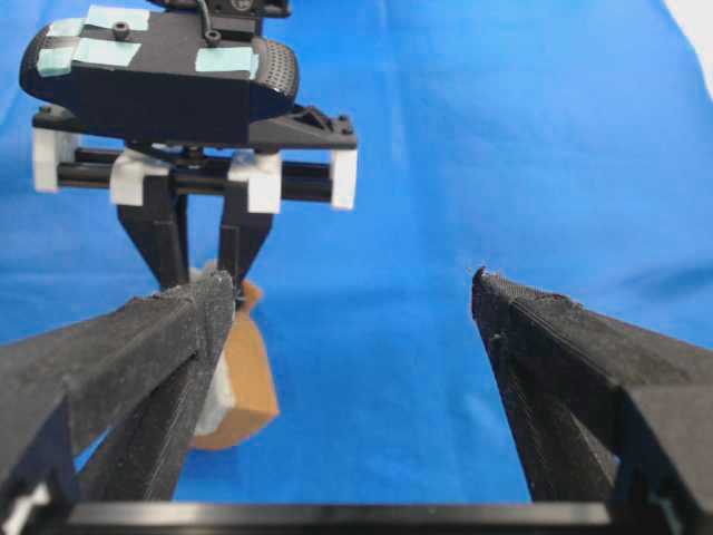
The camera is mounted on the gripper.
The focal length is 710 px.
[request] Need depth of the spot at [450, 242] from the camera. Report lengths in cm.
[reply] 42.1
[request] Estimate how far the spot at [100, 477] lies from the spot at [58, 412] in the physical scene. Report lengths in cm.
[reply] 4.0
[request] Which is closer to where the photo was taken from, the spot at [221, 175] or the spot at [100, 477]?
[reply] spot at [100, 477]
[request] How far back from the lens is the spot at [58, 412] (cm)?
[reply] 9.0
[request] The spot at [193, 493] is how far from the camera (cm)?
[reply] 33.8
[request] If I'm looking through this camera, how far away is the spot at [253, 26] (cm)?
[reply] 24.7
